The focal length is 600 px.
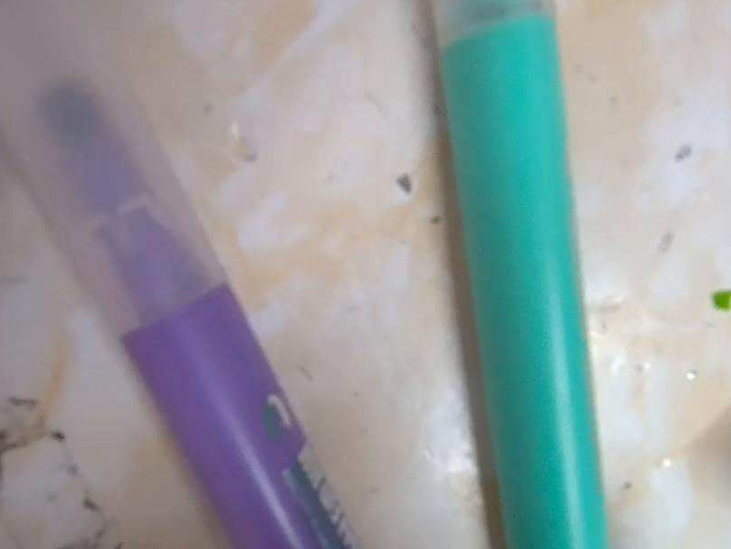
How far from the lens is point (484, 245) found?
0.260ft

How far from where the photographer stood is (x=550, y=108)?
76 mm

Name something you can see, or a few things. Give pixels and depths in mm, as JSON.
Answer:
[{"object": "purple pen", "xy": [259, 504], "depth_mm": 76}]

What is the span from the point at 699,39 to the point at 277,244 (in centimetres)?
6.7

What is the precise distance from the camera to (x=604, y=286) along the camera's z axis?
9.2cm

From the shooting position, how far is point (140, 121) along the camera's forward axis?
82mm

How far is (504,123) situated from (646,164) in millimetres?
29

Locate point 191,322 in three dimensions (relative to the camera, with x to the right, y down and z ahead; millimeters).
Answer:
(-21, 6, 76)

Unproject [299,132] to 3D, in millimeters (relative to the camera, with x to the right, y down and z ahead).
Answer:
(-9, -17, 85)

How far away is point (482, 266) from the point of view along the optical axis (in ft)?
0.262

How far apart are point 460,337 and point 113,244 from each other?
4.9 cm

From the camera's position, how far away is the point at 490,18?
75 millimetres

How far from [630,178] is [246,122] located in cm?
5.6

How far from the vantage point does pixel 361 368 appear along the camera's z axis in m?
0.088

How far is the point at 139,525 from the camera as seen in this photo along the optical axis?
0.084 metres
